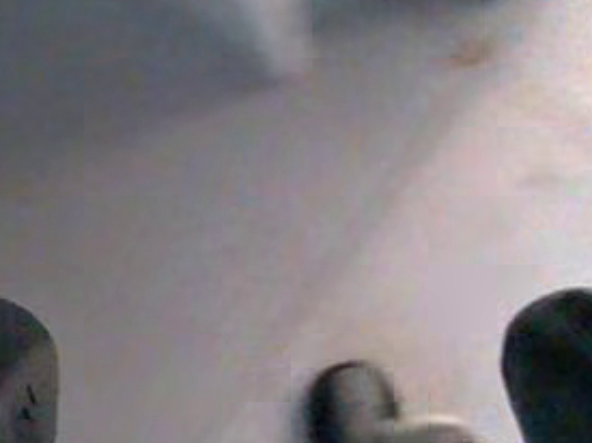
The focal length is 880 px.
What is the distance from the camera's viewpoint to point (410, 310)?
620 millimetres

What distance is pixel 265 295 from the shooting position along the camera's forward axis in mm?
627

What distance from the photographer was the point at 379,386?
60.9cm

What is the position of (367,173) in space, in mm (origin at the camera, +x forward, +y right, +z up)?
(625, 48, 34)

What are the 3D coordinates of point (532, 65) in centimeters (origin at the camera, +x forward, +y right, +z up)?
(61.9, 15.9, 10.5)

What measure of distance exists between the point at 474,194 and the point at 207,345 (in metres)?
0.216

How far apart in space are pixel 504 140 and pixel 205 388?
0.896 feet

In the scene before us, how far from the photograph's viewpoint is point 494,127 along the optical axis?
0.620 m

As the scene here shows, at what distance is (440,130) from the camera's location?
0.622 meters

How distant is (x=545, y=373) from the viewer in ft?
0.319

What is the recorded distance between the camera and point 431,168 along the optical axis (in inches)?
24.50

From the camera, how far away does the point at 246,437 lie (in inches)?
24.59

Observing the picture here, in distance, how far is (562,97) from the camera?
24.34 inches

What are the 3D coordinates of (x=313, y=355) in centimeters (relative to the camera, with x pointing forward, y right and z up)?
(62.3, 1.1, -9.6)

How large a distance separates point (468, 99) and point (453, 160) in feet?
0.138
